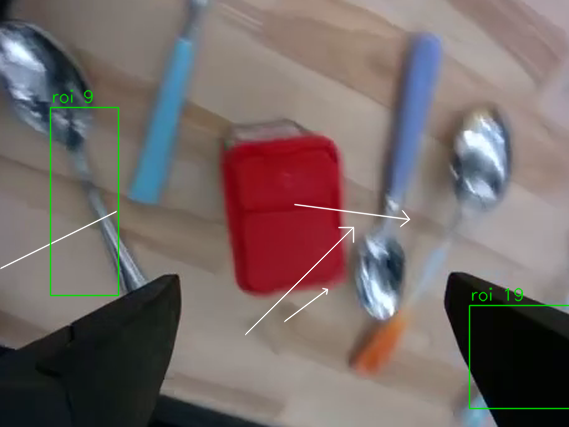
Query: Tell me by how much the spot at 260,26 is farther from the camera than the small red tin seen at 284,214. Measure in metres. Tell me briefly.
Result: I'd say 0.053 metres.
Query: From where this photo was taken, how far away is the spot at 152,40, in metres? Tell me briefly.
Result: 0.211 metres or so.
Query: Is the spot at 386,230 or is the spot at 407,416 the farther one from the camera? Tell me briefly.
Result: It's the spot at 407,416.
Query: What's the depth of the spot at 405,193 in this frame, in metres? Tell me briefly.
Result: Its depth is about 0.251 metres.
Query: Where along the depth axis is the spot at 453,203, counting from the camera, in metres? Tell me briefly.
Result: I'd say 0.258 metres.
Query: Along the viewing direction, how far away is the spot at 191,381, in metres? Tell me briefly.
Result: Maybe 0.280 metres.
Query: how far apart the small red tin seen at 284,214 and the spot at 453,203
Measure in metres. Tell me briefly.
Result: It's about 0.145 metres.
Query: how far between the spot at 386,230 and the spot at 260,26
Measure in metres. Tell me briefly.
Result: About 0.140 metres.
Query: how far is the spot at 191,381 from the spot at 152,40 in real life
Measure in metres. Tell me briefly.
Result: It comes to 0.220 metres.
